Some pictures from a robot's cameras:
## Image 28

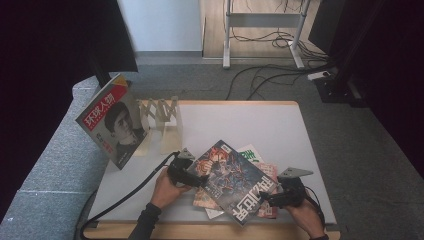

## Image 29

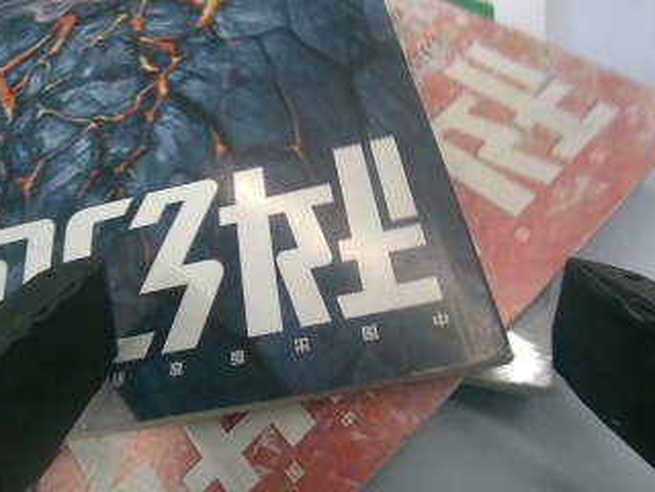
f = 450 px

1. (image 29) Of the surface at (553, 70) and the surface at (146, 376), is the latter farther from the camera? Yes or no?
no
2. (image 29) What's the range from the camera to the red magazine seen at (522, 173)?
11.3 centimeters
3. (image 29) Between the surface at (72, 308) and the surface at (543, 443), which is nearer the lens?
the surface at (72, 308)
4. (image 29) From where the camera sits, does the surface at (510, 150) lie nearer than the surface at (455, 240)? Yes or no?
no
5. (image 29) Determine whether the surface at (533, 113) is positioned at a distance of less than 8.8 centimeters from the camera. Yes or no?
no
